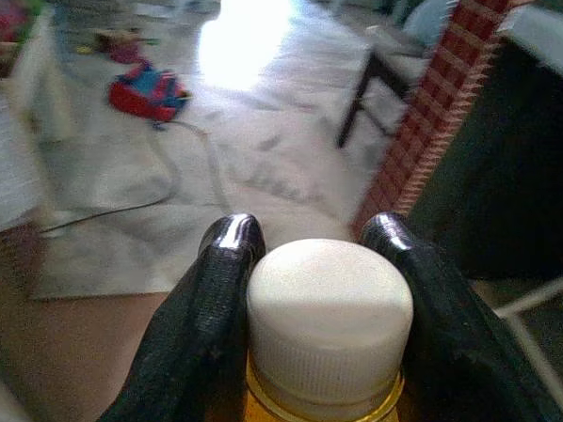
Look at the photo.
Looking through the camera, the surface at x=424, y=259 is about 0.071 meters away.
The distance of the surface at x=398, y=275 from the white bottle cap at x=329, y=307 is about 0.016 meters.
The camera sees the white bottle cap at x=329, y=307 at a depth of 0.063 meters.
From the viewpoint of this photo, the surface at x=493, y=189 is 0.874 meters away.
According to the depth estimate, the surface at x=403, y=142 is 0.899 meters from the camera.
